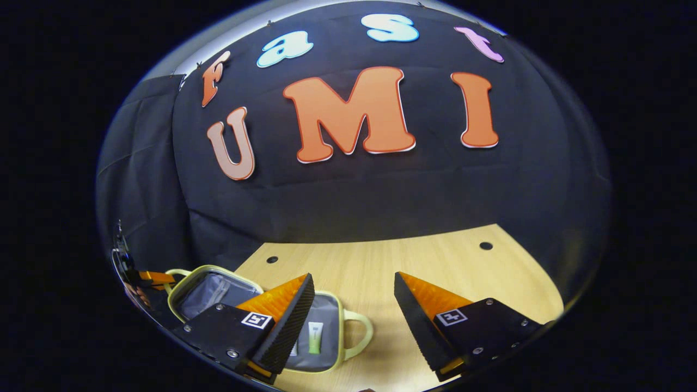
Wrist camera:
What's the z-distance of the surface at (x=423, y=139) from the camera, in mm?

Roughly 435 millimeters.

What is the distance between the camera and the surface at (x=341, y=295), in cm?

Maybe 42.1 centimeters.

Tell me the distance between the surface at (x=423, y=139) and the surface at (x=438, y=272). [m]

Straight line: 0.447 meters.

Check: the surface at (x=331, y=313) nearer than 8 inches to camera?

No.

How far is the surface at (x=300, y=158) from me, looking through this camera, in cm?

It's about 51.0 centimeters away.

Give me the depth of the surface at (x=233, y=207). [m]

Around 0.636 meters.

